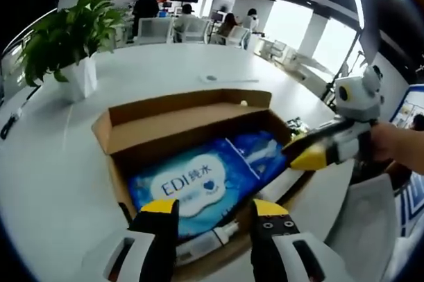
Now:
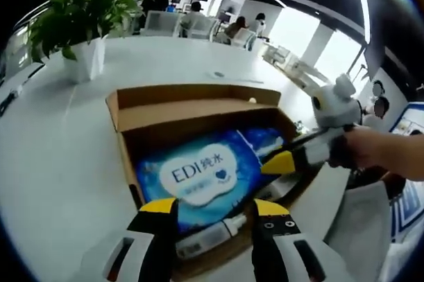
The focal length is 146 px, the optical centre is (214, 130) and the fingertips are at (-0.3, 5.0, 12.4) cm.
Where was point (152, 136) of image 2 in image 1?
[141, 153]
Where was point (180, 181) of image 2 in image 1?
[169, 194]
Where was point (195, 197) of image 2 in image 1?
[184, 209]
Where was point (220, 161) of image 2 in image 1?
[208, 171]
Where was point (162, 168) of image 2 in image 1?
[153, 182]
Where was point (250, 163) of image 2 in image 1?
[240, 171]
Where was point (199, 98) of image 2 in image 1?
[190, 107]
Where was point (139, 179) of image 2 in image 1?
[131, 194]
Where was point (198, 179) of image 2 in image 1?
[186, 191]
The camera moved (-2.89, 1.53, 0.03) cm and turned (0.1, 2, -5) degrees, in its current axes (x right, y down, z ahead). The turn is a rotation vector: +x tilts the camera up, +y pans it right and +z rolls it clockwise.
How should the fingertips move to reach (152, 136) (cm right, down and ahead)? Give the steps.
Same point in image 1: (141, 153)
Lens distortion: too large to triangulate
Estimated depth ≈ 16.4 cm
Right of the camera ≈ -7.5 cm
Down from the camera ≈ 0.7 cm
Offset = (right, down, depth) - fingertips = (-7.5, 0.7, 16.4) - (-0.3, 5.0, 12.4) = (-7.2, -4.3, 4.0) cm
Between the fingers? no
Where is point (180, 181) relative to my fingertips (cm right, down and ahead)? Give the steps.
Same point in image 1: (169, 194)
Lens distortion: too large to triangulate
Estimated depth ≈ 16.8 cm
Right of the camera ≈ -4.2 cm
Down from the camera ≈ 6.3 cm
Offset = (right, down, depth) - fingertips = (-4.2, 6.3, 16.8) - (-0.3, 5.0, 12.4) = (-3.9, 1.3, 4.4) cm
Between the fingers? no
